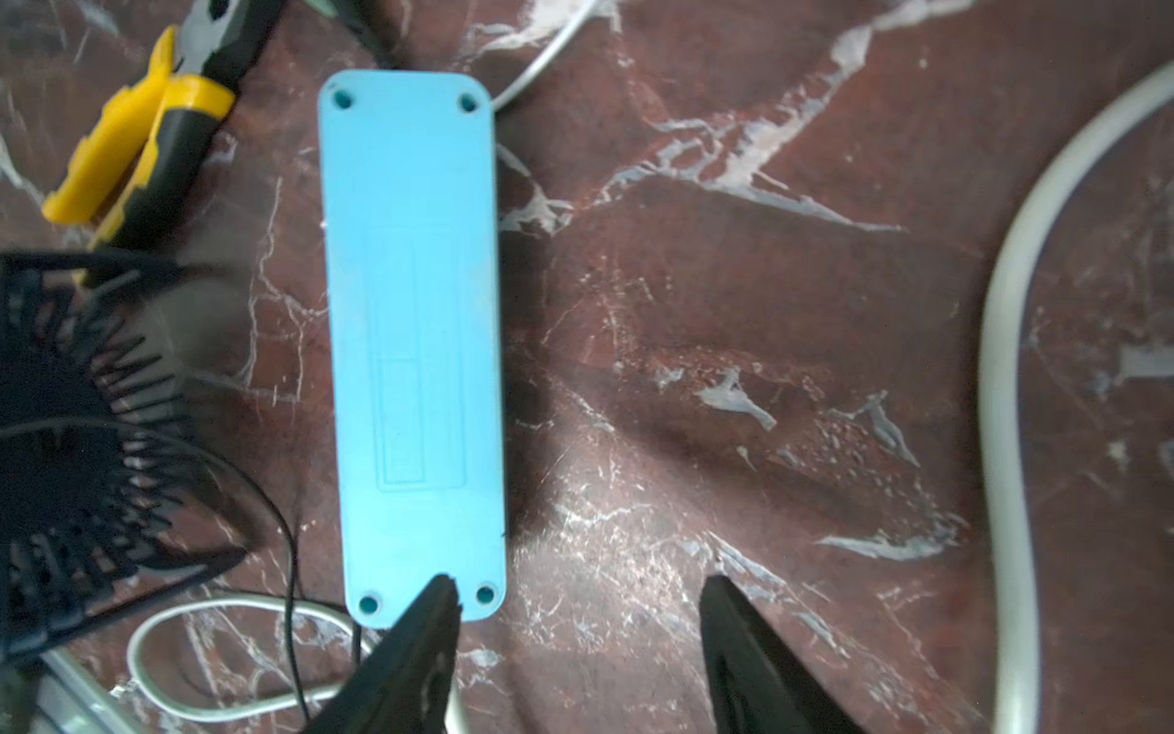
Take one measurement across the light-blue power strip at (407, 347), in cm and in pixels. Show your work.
True size ≈ 5.3 cm
Endpoints: (332, 351), (500, 343)
Size in pixels = √((500 − 332)² + (351 − 343)²) = 168 px
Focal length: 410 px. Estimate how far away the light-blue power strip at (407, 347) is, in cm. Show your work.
Depth = focal length × true size ÷ size in pixels = 410 × 5.3 ÷ 168 = 12.9 cm
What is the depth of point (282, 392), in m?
0.194
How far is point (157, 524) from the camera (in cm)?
17.8
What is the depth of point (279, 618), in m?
0.204
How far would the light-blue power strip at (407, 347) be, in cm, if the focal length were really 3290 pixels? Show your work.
Depth = focal length × true size ÷ size in pixels = 3290 × 5.3 ÷ 168 = 103.8 cm
